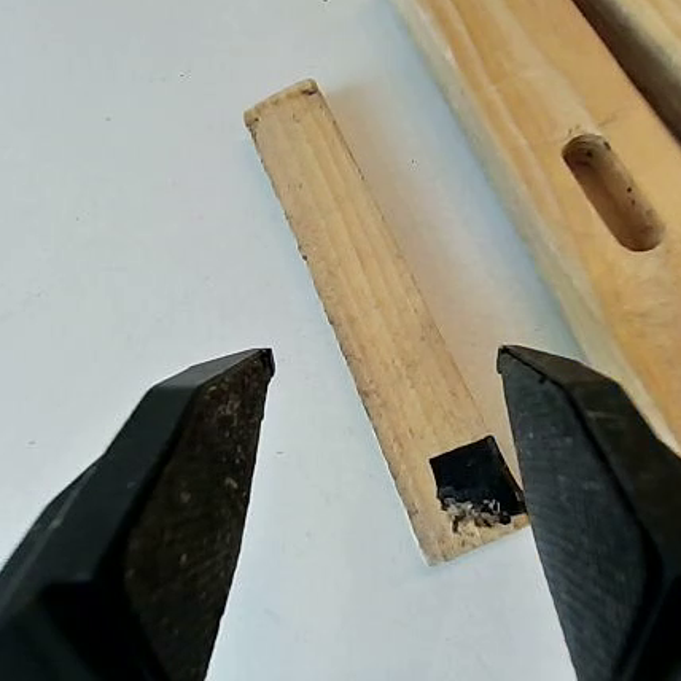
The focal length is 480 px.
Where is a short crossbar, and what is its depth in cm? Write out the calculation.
Pixel: (354, 291)
Edge pixels: (298, 85), (485, 541)
Size in pixels = √((485 − 298)² + (541 − 85)²) = 493 px
Physical size ≈ 14.1 cm
Distance from the camera = focal length × physical size ÷ size in pixels = 480 × 14.1 ÷ 493 = 13.7 cm
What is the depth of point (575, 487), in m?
0.067
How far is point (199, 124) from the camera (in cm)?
17.5
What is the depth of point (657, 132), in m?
0.125
